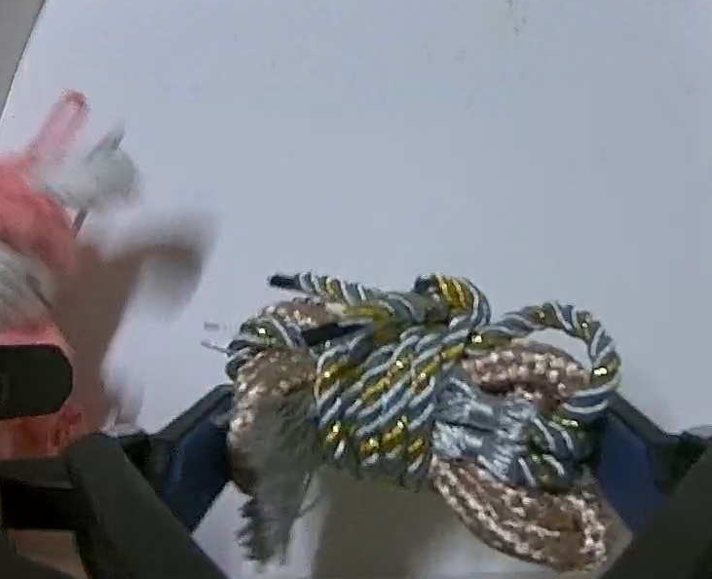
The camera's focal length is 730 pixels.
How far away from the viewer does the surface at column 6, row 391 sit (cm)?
16.4 centimetres
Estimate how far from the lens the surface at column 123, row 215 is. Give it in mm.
244 millimetres
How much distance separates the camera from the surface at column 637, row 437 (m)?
0.106 metres
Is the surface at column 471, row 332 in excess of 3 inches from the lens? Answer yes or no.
yes
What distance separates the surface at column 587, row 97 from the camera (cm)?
23.2 centimetres
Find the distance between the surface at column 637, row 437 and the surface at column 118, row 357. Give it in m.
0.168 metres
